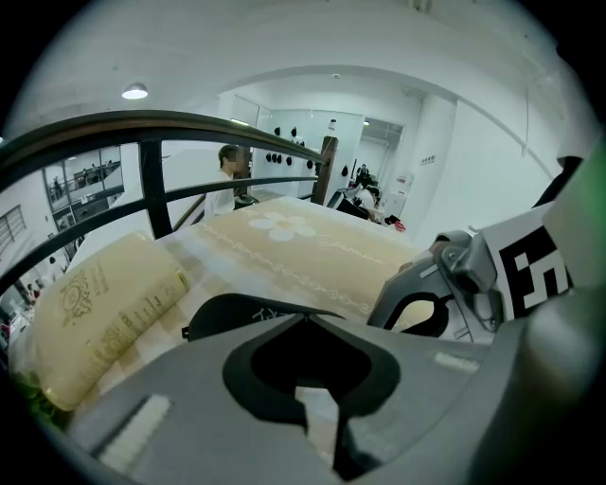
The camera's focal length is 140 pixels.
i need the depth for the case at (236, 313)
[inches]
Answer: Its depth is about 4.3 inches.
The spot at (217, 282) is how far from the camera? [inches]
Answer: 7.1 inches.
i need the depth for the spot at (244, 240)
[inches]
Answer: About 11.1 inches.
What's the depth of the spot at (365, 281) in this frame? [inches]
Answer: Close to 9.4 inches.
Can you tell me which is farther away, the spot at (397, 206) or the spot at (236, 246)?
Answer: the spot at (397, 206)
